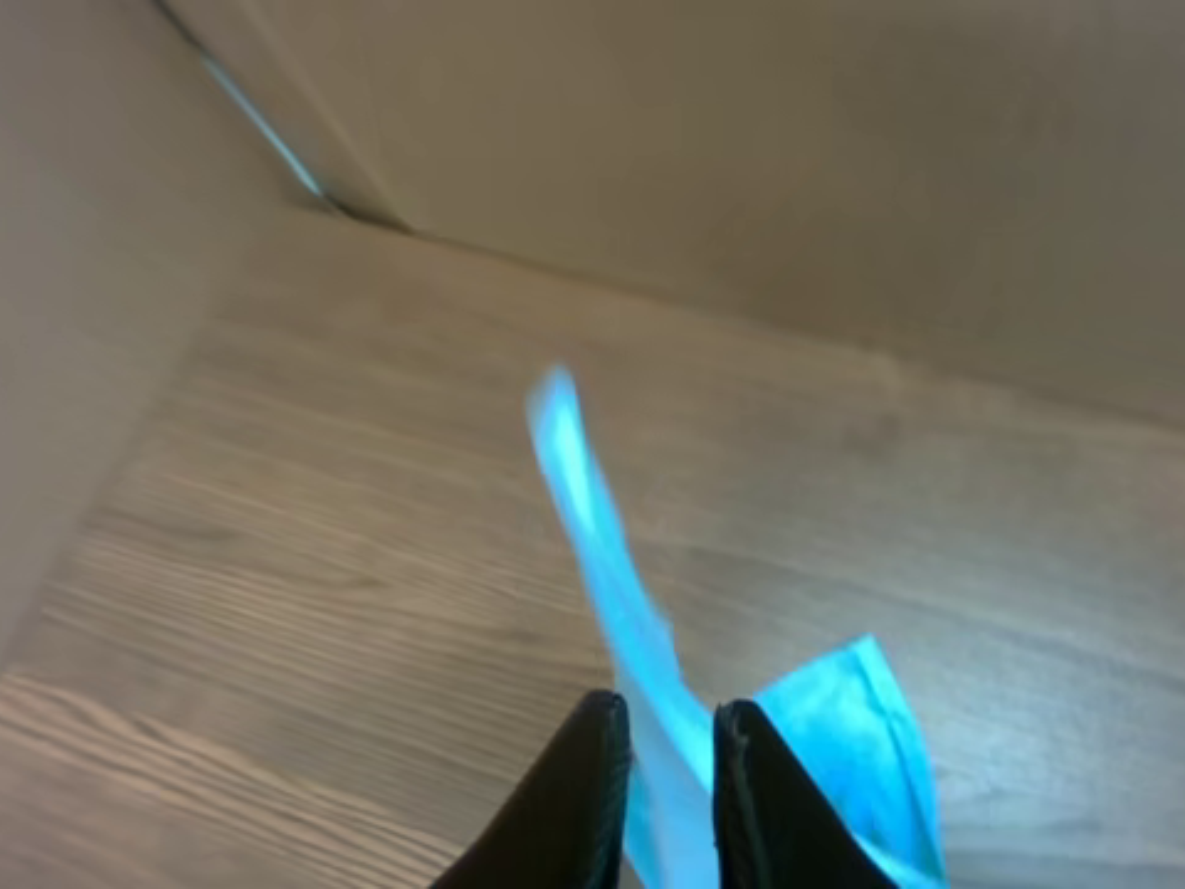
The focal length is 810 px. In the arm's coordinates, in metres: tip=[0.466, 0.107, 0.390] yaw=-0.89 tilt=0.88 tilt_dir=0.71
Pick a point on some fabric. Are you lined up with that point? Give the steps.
Fabric: pixel (835, 705)
Spot straight below the gripper: (697, 793)
Gap right in the picture ~ 0.082 m
Gap up in the picture ~ 0.048 m
Picture right, in the arm's axes = (cos(yaw), sin(yaw)) = (cos(-0.89), sin(-0.89)) = (0.629, -0.777)
Picture up, in the arm's axes = (-sin(yaw), cos(yaw)) = (0.777, 0.629)
Move = gap right * picture right + gap up * picture up = 0.082 * (0.629, -0.777) + 0.048 * (0.777, 0.629) = (0.089, -0.034) m
Target = tip + move = (0.466, 0.107) + (0.089, -0.034) = (0.555, 0.073) m
Distance to move = sqrt(0.089**2 + (-0.034)**2) = 0.095 m
Lined up (within 0.02 m)? 0.095 >= 0.02, so no
